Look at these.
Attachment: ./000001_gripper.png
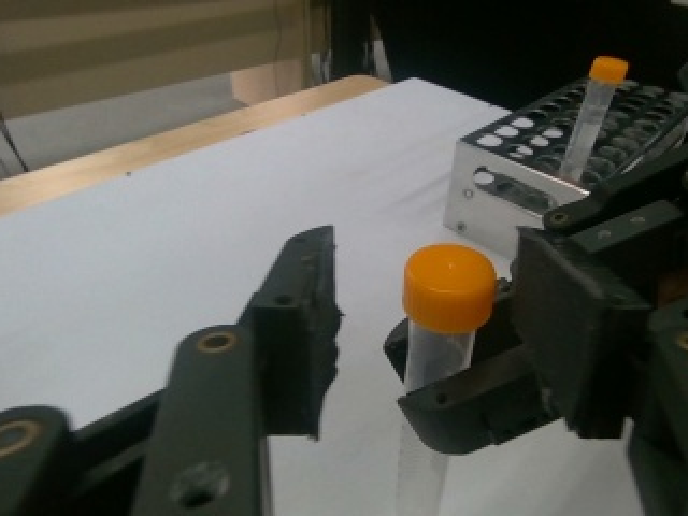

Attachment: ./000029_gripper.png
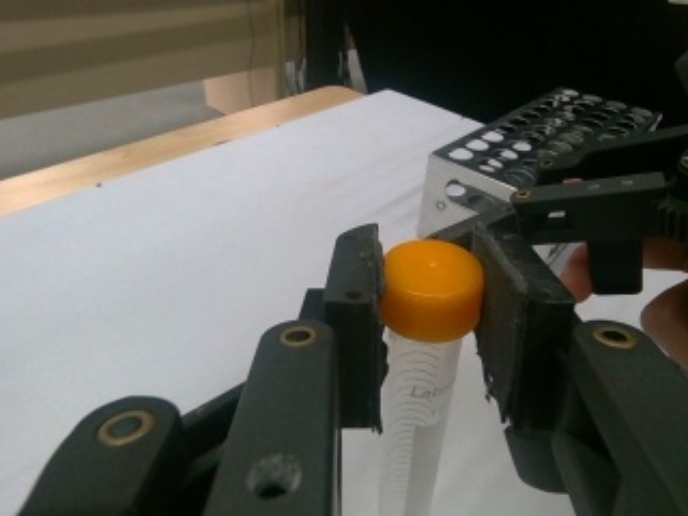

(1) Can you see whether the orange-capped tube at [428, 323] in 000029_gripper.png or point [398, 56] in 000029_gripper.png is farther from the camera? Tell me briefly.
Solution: Probably point [398, 56] in 000029_gripper.png.
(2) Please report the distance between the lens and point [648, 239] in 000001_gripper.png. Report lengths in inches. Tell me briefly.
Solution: Approximately 5.1 in.
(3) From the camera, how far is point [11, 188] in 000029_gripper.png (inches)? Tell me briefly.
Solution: I'd estimate 17.6 in.
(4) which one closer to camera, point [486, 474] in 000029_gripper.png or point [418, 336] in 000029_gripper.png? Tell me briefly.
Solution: I'd say point [418, 336] in 000029_gripper.png.
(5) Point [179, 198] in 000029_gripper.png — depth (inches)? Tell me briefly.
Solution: I'd say 16.1 in.
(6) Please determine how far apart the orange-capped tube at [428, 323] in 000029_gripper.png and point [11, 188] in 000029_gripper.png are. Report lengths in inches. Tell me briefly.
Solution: Close to 19.0 in.
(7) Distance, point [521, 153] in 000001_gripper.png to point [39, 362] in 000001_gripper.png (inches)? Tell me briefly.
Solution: About 12.4 in, straight-line.
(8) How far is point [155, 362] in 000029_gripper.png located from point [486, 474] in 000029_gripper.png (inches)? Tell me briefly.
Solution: It comes to 7.5 in.
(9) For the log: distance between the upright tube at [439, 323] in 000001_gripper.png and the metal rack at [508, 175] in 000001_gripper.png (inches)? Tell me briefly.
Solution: My estimate is 8.8 in.
